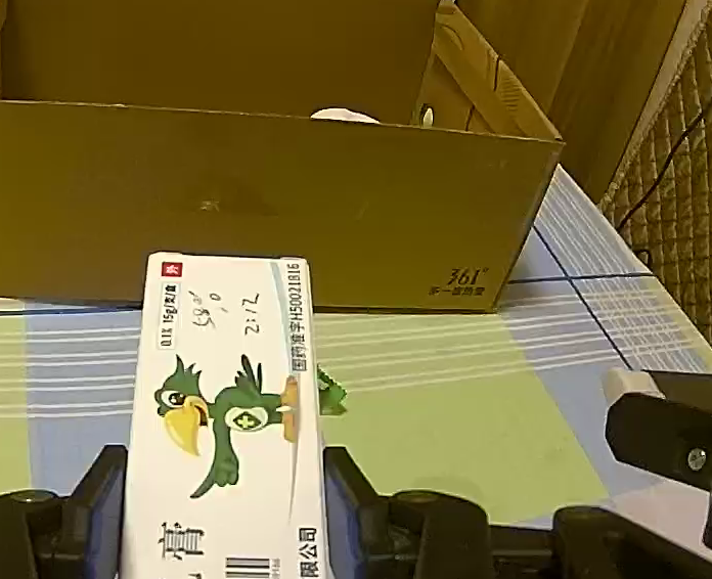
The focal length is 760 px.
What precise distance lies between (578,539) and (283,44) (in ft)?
1.678

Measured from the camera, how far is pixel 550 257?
560 mm

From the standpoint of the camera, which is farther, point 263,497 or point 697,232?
point 697,232

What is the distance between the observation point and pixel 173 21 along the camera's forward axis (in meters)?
0.517

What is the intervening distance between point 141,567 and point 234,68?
48.5 centimetres

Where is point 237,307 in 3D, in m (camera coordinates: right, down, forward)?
(-0.026, 0.004, 0.167)

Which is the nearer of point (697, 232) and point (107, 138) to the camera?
point (107, 138)

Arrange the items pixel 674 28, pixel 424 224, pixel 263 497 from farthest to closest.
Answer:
pixel 674 28 > pixel 424 224 > pixel 263 497

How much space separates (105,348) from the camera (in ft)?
1.297

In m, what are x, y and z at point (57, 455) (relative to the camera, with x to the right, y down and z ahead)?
(-0.139, 0.080, 0.336)

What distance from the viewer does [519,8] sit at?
0.924 m

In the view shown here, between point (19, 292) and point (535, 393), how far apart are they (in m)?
0.306

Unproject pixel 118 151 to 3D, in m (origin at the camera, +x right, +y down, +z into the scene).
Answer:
(-0.112, -0.066, 0.347)

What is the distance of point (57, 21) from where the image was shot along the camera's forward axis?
49.3cm

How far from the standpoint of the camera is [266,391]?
0.504 feet

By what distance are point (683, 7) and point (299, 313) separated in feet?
3.600

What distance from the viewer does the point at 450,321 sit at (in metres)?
0.479

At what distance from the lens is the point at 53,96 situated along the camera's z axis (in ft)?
1.749

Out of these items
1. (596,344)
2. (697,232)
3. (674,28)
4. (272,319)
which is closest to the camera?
(272,319)

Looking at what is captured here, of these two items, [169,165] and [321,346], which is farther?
[321,346]

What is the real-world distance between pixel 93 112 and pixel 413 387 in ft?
0.746

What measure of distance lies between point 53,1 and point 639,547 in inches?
20.44

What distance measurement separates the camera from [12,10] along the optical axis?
477mm
